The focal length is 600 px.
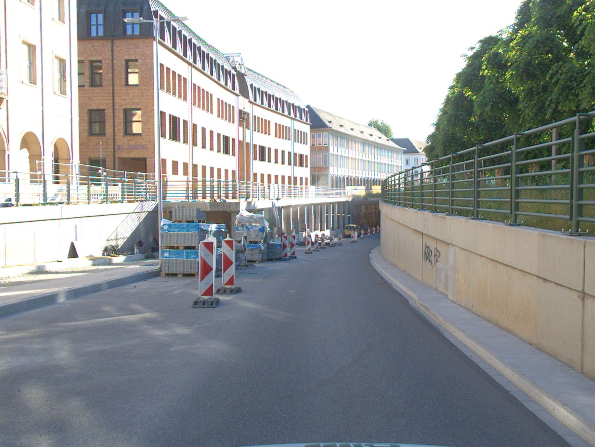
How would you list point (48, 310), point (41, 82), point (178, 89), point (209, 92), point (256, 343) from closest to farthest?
point (256, 343) → point (48, 310) → point (41, 82) → point (178, 89) → point (209, 92)

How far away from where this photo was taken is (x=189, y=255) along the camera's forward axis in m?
18.3

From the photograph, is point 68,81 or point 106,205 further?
point 68,81

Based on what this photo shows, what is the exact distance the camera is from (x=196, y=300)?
40.3 ft

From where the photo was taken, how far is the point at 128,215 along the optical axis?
32.6 m

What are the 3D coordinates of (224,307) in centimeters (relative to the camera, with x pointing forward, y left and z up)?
(1140, 137, -151)

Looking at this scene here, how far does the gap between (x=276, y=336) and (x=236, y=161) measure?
68.1 metres

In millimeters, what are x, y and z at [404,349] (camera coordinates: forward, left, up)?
(7471, -1337, -1494)

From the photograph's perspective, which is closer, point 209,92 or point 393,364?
point 393,364

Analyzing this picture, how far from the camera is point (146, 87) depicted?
4888 centimetres

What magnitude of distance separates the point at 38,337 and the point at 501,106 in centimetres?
2783

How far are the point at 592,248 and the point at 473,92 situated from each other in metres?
31.7

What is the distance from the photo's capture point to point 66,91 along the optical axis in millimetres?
36255

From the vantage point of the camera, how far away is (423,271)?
15682 mm

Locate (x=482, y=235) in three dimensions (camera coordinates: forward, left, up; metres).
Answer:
(9.33, -2.91, -0.18)

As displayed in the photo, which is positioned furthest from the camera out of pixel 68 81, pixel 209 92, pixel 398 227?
pixel 209 92

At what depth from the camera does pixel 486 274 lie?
29.9 ft

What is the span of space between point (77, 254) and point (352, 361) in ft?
73.5

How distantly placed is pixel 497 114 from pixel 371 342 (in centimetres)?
3094

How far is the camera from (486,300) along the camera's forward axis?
9.17 meters

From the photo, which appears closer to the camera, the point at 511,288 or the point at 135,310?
the point at 511,288

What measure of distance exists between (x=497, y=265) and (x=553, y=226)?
44.4 inches

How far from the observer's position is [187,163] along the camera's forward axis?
189 feet
